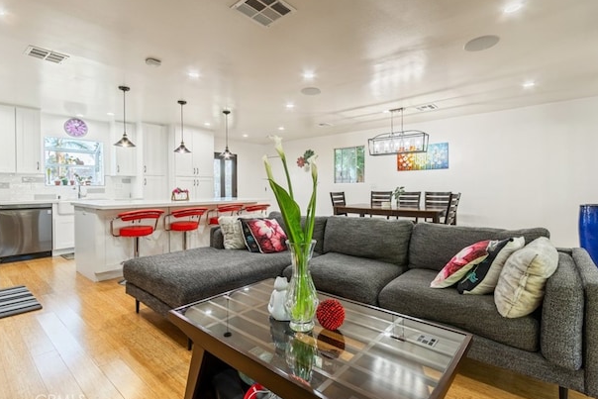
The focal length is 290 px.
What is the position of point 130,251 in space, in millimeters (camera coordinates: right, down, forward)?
(-2267, 704, 3955)

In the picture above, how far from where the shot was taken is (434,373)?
106 centimetres

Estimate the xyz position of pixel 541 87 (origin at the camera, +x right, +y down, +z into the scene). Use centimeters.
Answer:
(338, -156, 397)

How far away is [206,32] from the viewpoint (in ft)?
8.41

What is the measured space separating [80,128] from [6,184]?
1555mm

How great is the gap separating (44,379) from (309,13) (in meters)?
3.10

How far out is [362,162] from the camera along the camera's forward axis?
7162mm

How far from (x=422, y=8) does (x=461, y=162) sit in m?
4.21

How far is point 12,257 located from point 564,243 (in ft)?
29.2

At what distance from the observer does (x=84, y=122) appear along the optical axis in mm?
5915

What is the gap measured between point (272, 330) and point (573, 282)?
1.51m

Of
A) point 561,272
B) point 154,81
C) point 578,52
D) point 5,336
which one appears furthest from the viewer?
point 154,81

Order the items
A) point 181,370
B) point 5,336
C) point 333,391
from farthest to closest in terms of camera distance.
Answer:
1. point 5,336
2. point 181,370
3. point 333,391

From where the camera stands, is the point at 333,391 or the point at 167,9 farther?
the point at 167,9

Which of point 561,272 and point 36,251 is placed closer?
point 561,272

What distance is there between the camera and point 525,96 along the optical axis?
4.38m

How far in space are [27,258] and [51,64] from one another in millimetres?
3346

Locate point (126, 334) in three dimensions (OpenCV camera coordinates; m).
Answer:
(-1.39, 1.09, 2.38)

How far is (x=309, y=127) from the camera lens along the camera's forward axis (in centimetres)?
673

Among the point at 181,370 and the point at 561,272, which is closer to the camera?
the point at 561,272

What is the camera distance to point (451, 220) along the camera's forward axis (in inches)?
196

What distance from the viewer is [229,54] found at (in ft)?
9.91

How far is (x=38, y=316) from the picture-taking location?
8.87 feet
